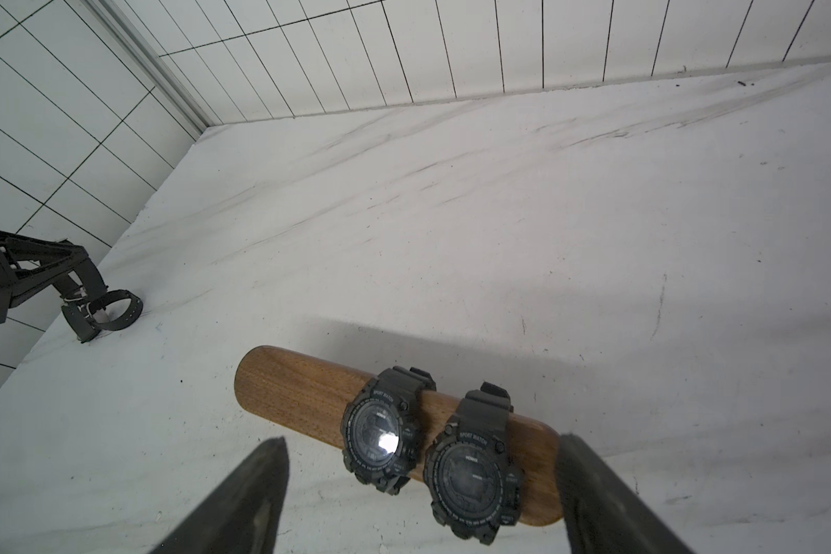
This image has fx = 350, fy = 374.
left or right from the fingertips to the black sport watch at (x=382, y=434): left
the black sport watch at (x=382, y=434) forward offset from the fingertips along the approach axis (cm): 8.4
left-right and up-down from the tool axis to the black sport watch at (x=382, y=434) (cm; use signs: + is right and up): [-2.3, -9.7]
